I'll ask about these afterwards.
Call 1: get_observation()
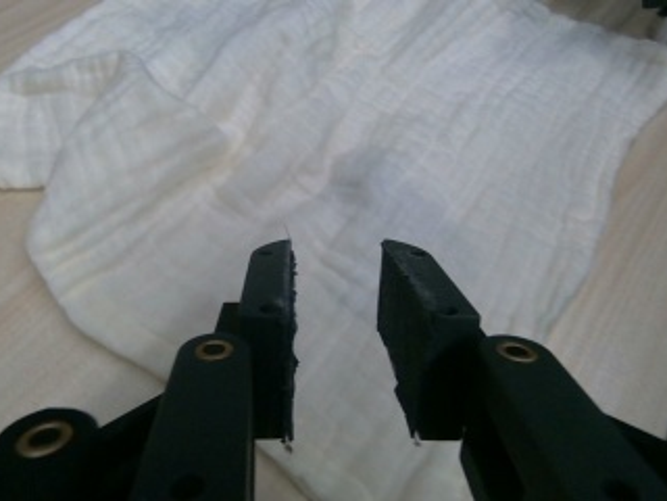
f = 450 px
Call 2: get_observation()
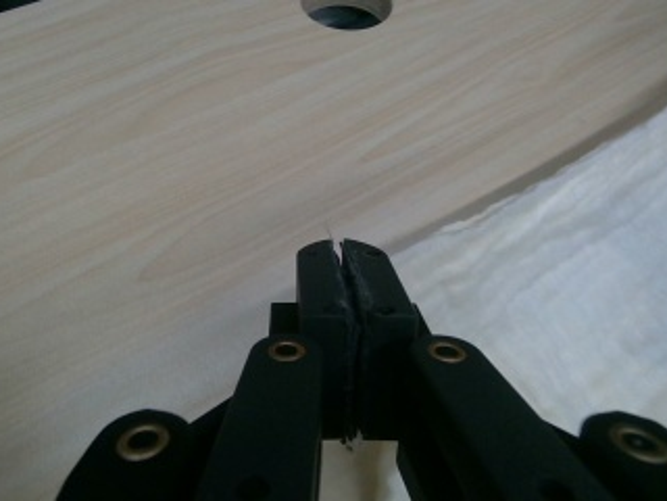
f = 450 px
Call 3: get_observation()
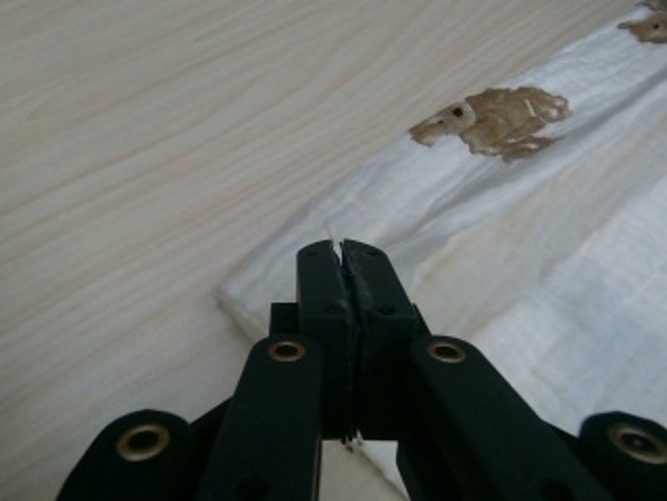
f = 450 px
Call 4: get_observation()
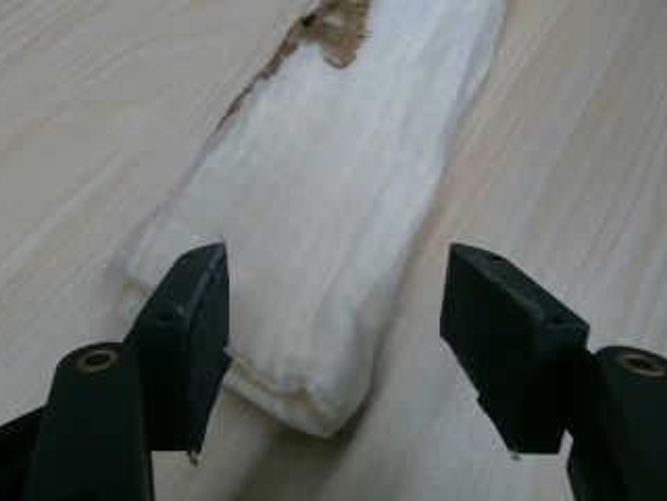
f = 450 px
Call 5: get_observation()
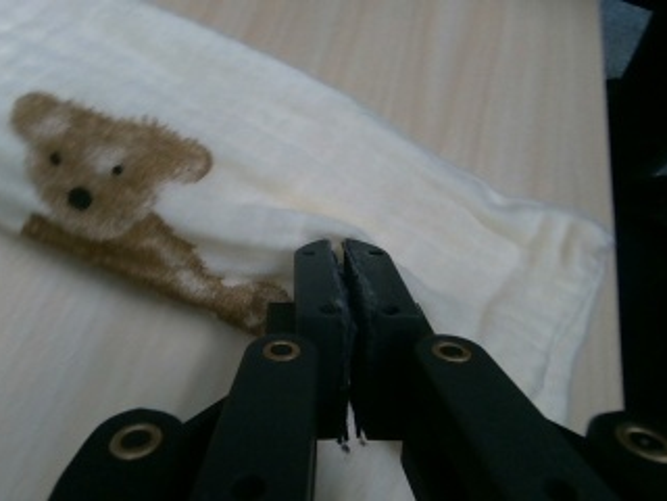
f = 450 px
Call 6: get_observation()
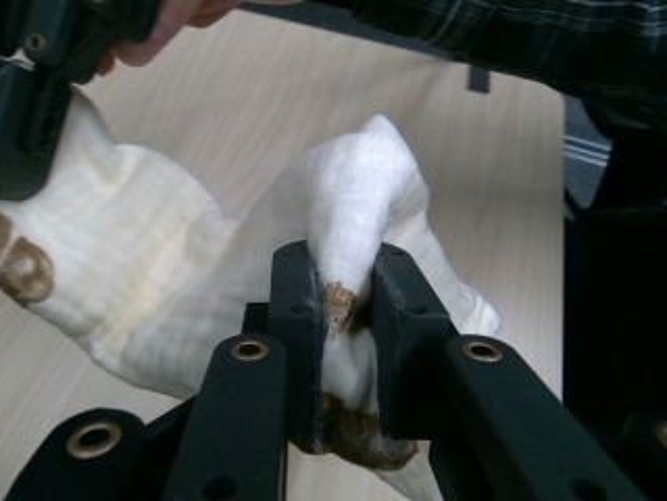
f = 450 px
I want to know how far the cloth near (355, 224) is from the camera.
100 millimeters
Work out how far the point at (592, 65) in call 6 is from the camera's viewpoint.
256 millimeters
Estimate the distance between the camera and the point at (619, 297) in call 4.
150 millimeters
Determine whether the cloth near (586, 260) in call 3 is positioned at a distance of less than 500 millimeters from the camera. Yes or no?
yes
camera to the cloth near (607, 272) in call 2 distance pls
175 millimeters
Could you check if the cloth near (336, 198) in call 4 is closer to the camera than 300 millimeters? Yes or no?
yes
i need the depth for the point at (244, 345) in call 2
149 millimeters
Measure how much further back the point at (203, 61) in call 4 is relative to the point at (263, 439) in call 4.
47 millimeters
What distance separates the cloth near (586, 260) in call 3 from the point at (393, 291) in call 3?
152 millimeters
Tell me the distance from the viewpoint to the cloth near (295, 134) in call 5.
114 millimeters
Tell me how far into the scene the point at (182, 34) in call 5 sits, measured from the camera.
112 millimeters
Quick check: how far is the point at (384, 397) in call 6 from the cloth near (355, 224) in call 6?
36 millimeters
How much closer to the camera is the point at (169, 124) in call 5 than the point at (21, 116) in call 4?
51 millimeters
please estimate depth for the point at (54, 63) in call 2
204 millimeters
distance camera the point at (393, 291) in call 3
87 millimeters
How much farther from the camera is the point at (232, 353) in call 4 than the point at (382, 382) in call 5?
22 millimeters
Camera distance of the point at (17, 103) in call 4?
147 millimeters
